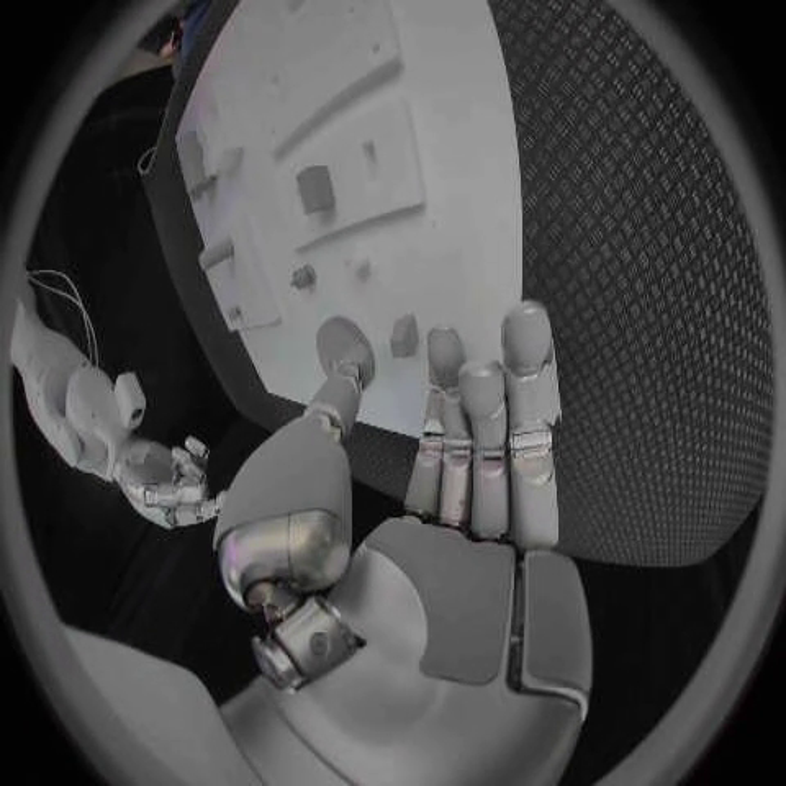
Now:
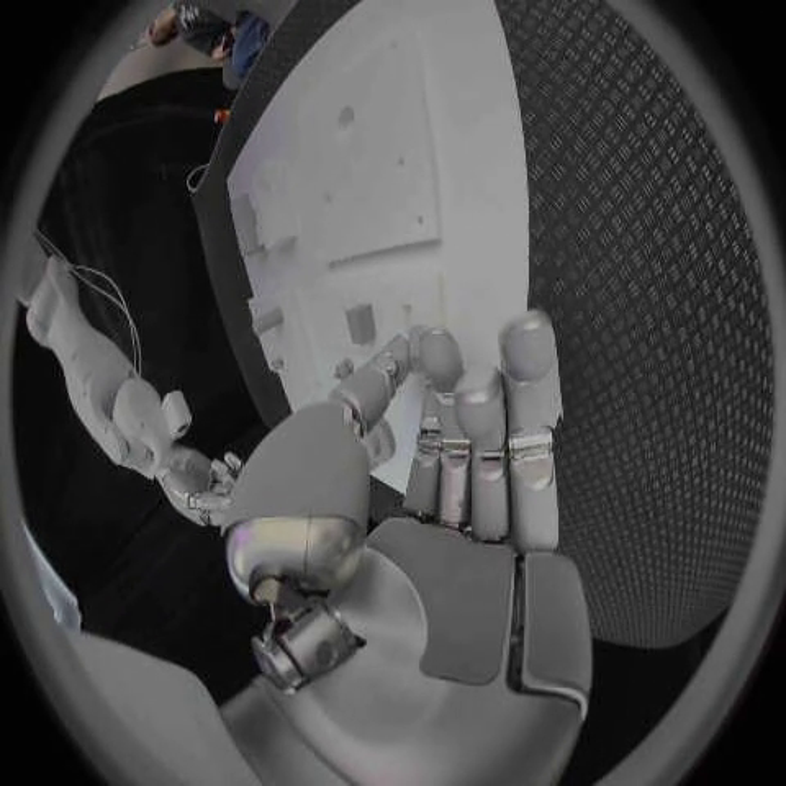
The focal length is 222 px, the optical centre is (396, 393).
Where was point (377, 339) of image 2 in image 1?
[335, 210]
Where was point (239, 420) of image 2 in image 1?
[214, 415]
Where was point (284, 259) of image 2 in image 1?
[232, 181]
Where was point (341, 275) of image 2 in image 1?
[292, 161]
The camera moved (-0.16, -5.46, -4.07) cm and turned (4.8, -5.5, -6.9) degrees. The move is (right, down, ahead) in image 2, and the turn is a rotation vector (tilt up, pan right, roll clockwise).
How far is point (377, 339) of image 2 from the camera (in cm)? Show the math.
In image 1: (335, 210)
Lens distortion: too large to triangulate
Depth ≈ 17.5 cm
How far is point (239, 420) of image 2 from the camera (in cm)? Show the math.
In image 1: (214, 415)
Lens distortion: too large to triangulate
Depth ≈ 106.5 cm
